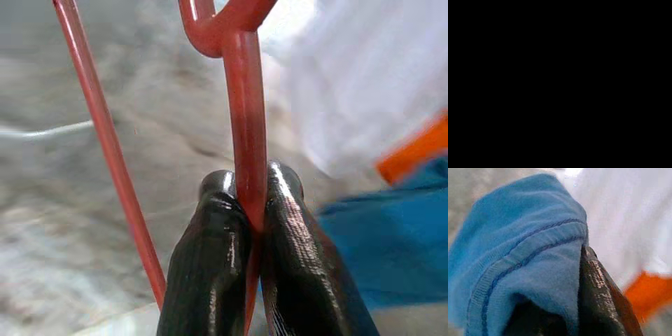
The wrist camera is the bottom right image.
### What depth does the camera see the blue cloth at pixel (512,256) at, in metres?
0.067 m

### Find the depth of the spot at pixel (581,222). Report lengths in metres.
0.091 m

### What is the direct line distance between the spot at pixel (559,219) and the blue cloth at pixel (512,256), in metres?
0.027 m

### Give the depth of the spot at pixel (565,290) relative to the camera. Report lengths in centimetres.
6.1 cm

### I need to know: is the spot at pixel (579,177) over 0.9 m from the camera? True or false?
false

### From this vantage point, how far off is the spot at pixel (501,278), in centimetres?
6.5 cm

